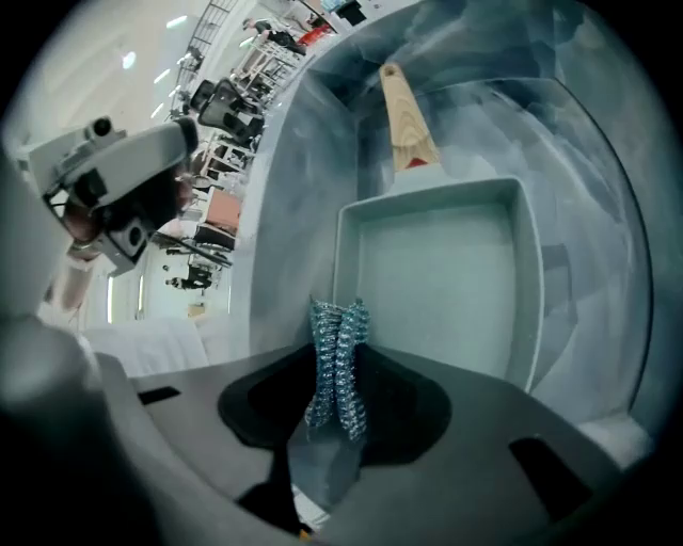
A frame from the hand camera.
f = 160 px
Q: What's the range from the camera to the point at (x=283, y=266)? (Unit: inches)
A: 4.4
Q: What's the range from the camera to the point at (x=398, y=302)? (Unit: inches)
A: 5.9
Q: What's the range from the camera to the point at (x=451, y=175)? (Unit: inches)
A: 5.2
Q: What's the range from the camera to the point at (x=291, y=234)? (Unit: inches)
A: 4.7
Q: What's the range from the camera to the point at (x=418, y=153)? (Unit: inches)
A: 4.4
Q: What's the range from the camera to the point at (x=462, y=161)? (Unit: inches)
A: 4.9
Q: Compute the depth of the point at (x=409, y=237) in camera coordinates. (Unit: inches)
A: 5.9
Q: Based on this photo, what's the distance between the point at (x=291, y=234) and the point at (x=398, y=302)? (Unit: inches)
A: 4.6
